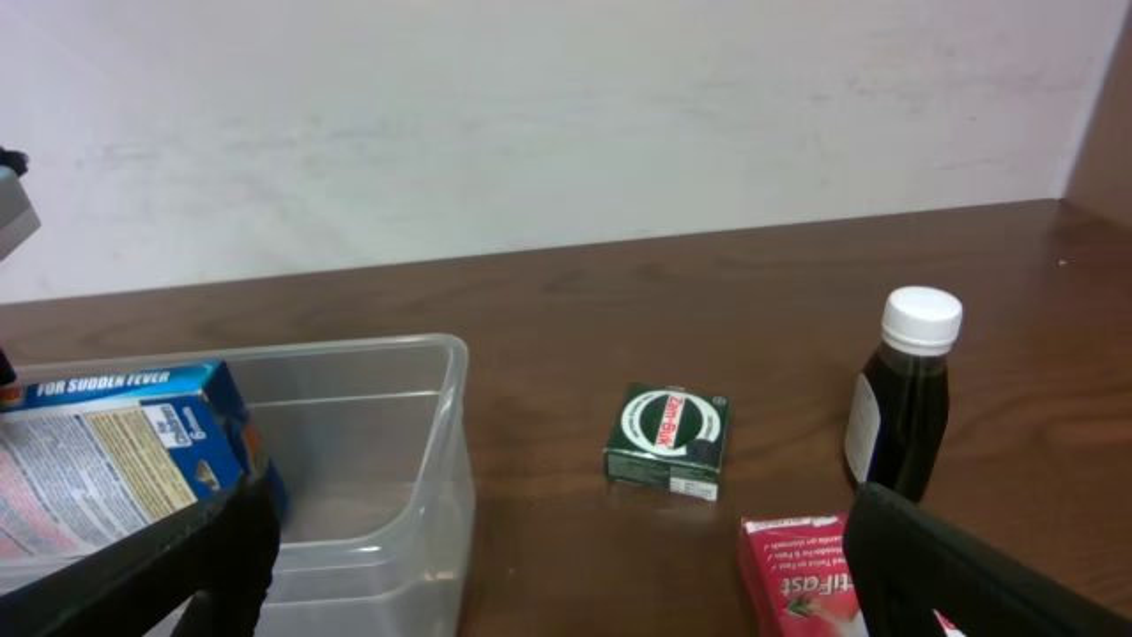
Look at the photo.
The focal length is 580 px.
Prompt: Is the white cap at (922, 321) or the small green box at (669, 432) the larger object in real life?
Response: the small green box

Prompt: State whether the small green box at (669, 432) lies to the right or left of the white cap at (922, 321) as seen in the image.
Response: left

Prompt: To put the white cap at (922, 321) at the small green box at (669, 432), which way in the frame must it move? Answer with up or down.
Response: down

